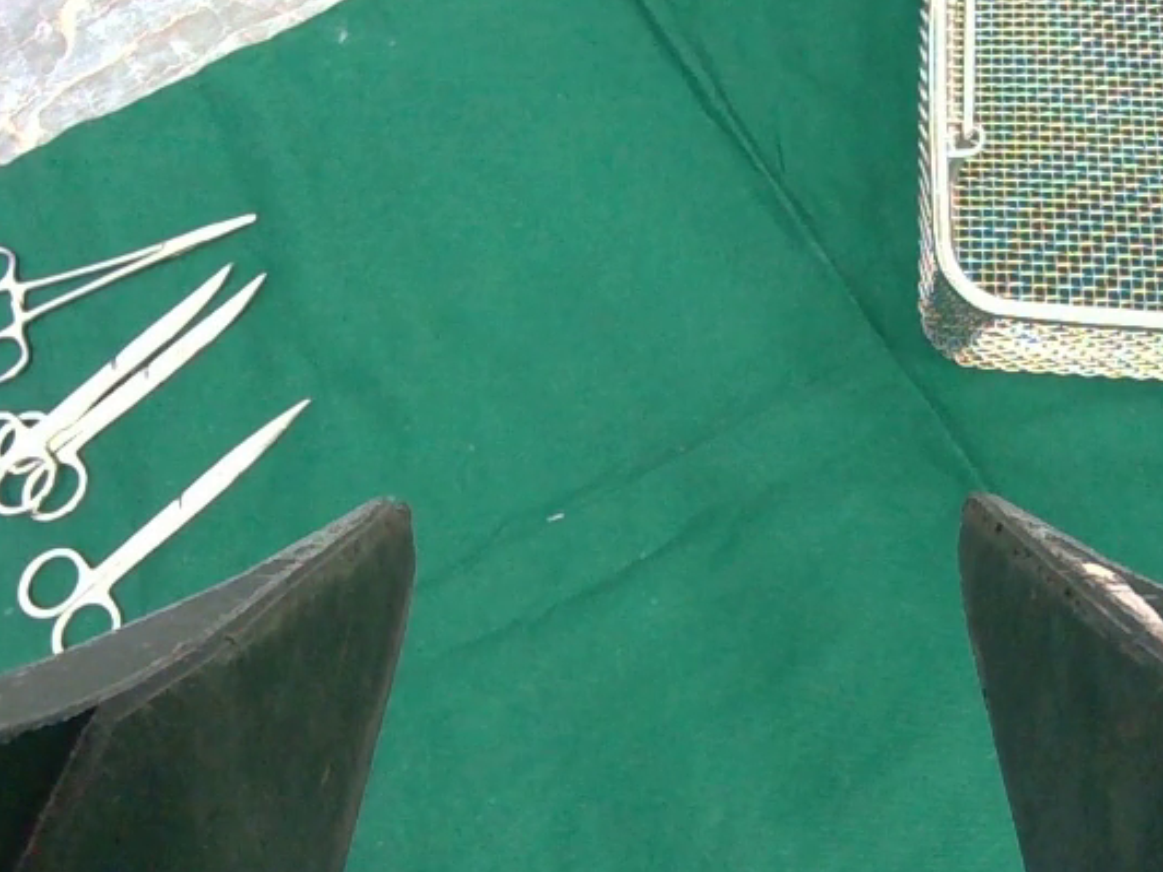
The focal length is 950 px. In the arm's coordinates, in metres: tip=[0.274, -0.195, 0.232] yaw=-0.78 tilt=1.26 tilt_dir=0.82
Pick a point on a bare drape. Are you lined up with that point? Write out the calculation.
Bare drape: at (683, 532)
Going straight down, the gripper lands at: (732, 668)
Offset right in the picture ≈ -0.018 m
Offset up in the picture ≈ 0.051 m
Picture right, in the arm's axes = (cos(yaw), sin(yaw)) = (cos(-0.78), sin(-0.78)) = (0.711, -0.703)
Picture up, in the arm's axes = (-sin(yaw), cos(yaw)) = (0.703, 0.711)
Move = offset right × picture right + offset up × picture up = -0.018 × (0.711, -0.703) + 0.051 × (0.703, 0.711) = (0.023, 0.049) m
Target = tip + move = (0.274, -0.195) + (0.023, 0.049) = (0.297, -0.146) m
Distance to move = √(0.023² + 0.049²) = 0.054 m
Lined up (within 0.02 m)? 0.054 ≥ 0.02, so no
